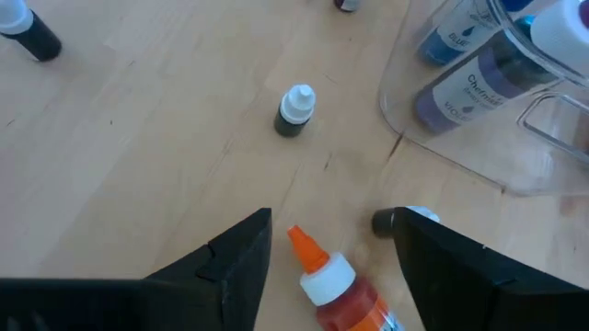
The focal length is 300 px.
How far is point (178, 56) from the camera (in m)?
0.183
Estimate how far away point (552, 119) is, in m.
0.239
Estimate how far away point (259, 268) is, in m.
0.089
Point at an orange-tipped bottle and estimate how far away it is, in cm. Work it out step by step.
Pixel: (352, 308)
Edge pixels: (314, 303), (355, 272)
Apparent size = sqrt((355 - 314)^2 + (303 - 272)^2) = 51 px
Real size ≈ 2.6 cm
Distance from the camera = focal length * real size / apparent size = 300 * 2.6 / 51 = 15.3 cm
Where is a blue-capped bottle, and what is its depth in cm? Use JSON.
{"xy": [469, 26], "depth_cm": 17.9}
